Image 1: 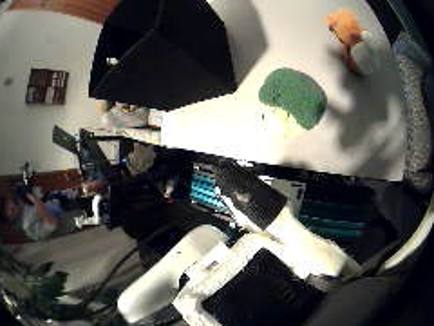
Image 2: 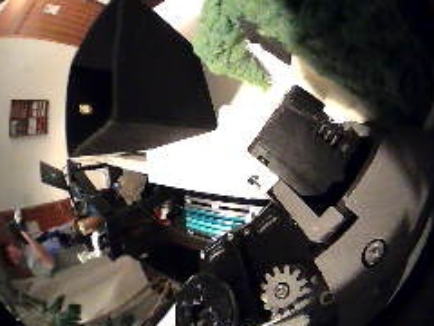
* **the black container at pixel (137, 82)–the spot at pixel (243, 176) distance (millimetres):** 308
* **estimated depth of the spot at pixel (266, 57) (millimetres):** 272
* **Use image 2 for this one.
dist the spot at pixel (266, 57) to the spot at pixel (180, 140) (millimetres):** 331
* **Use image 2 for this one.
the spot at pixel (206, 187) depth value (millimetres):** 401
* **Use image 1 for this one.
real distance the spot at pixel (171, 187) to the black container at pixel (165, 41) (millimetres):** 1140
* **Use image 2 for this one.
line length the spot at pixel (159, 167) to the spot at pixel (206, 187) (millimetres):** 186
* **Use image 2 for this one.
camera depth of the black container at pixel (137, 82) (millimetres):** 121
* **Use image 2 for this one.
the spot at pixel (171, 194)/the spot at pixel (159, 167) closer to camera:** spot at pixel (159, 167)
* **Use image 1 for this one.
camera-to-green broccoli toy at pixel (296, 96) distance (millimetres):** 212
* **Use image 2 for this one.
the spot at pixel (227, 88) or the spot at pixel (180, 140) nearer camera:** spot at pixel (227, 88)
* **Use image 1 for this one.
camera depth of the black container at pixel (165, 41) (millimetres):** 117
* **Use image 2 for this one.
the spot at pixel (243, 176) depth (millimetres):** 356
